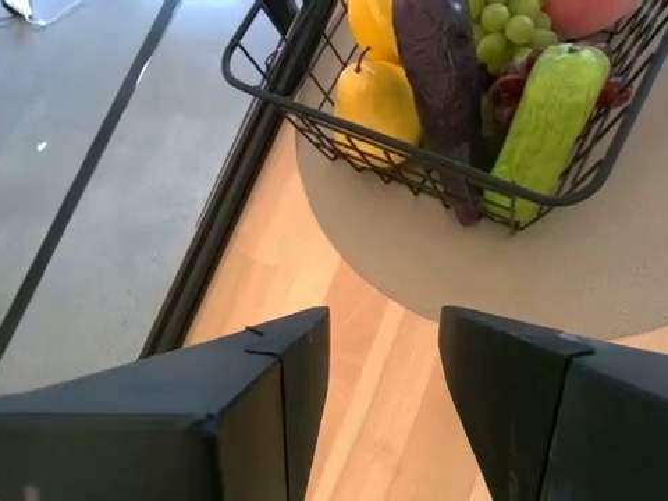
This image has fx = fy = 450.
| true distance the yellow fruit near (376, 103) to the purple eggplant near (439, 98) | 4.3cm |
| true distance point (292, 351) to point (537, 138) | 22.0cm |
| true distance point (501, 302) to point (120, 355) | 122.5cm |
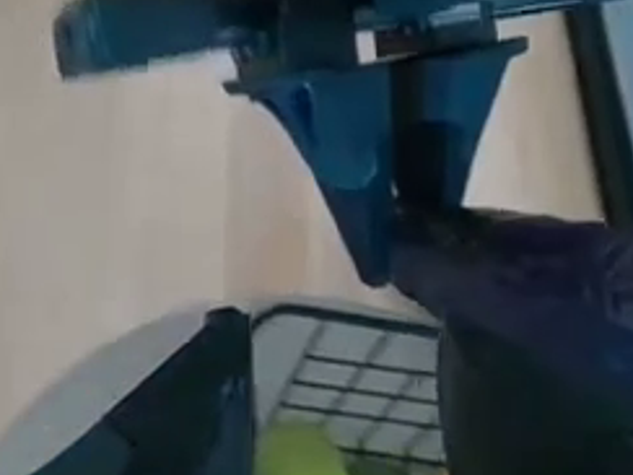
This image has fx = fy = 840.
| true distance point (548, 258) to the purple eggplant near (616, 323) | 2.5cm |
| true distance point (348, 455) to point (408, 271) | 21.5cm |
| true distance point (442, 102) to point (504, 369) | 17.8cm |
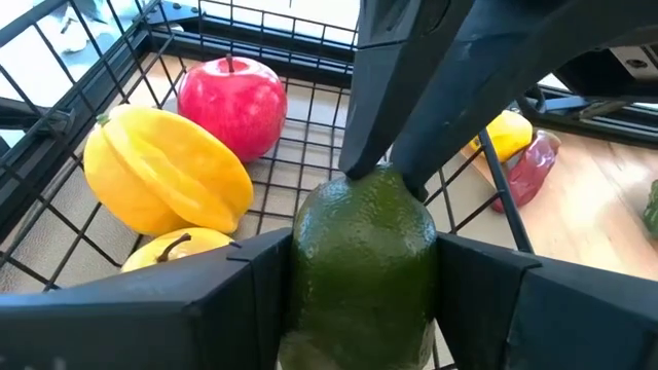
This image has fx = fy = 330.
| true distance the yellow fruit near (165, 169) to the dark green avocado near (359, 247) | 13.5cm |
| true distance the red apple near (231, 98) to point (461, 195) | 22.7cm |
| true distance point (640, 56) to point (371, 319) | 13.2cm |
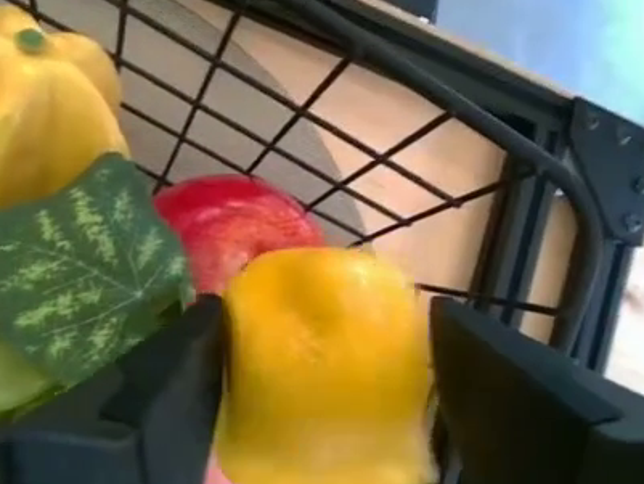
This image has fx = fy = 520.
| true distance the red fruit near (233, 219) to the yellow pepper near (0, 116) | 6.9cm |
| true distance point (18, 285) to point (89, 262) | 1.7cm |
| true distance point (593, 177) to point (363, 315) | 21.4cm |
